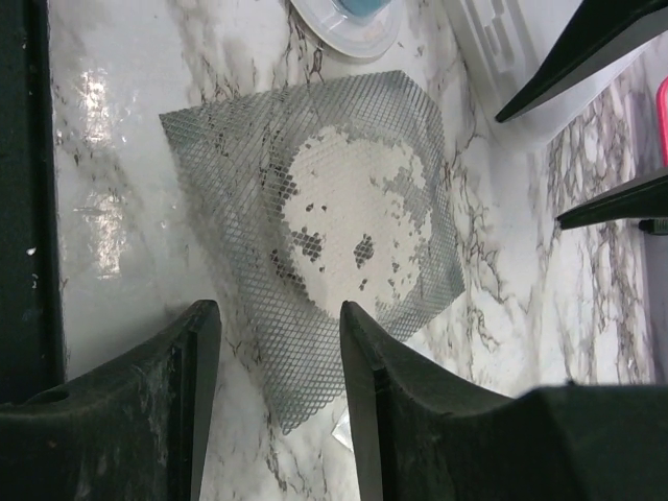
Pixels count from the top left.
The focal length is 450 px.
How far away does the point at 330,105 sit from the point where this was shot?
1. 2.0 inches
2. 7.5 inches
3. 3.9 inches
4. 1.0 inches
2. 7.5 inches
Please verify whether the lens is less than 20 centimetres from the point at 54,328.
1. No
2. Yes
2. Yes
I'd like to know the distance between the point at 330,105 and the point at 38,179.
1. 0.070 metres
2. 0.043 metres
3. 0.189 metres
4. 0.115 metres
4. 0.115 metres
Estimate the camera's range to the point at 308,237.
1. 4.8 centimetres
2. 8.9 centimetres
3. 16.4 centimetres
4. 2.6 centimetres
3. 16.4 centimetres
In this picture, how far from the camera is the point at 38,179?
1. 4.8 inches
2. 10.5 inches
1. 4.8 inches
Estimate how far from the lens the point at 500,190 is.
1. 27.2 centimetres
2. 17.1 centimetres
1. 27.2 centimetres
